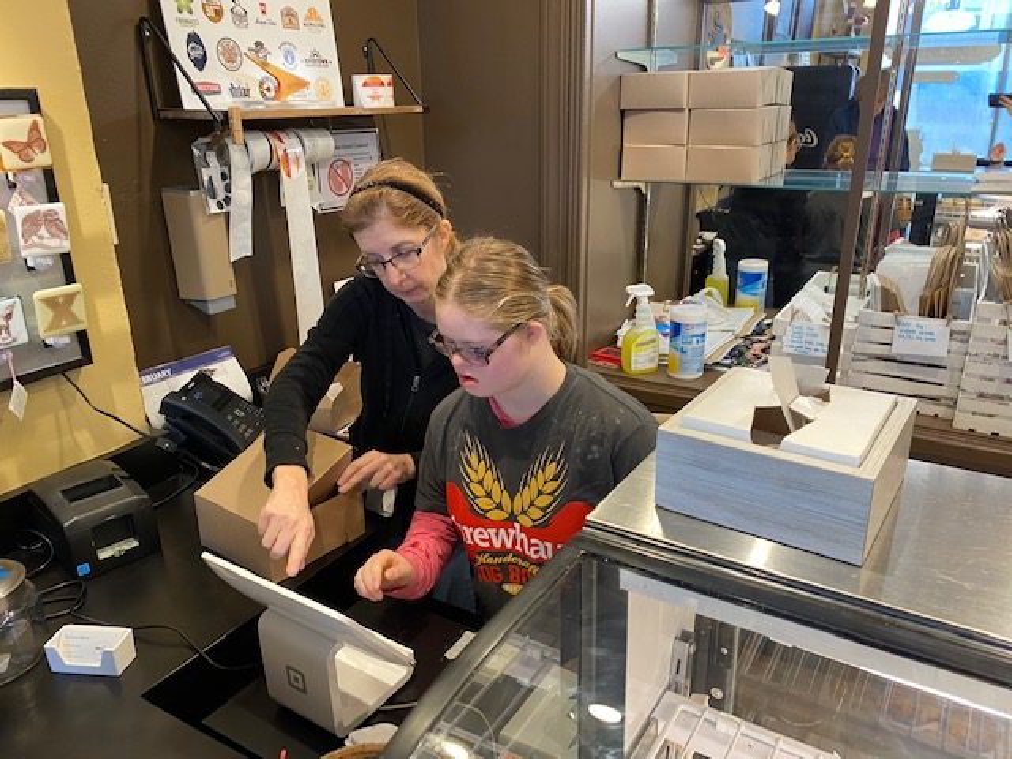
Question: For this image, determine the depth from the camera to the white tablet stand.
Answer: 4.5ft

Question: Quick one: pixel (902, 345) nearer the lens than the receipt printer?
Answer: No

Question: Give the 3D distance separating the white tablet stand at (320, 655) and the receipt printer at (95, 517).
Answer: 1.6ft

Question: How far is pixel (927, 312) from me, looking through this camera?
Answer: 6.6ft

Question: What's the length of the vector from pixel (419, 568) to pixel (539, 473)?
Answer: 0.7ft

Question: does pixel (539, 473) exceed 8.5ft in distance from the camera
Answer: No

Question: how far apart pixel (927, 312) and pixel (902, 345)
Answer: 0.2ft

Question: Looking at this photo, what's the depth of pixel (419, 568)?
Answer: 5.1ft

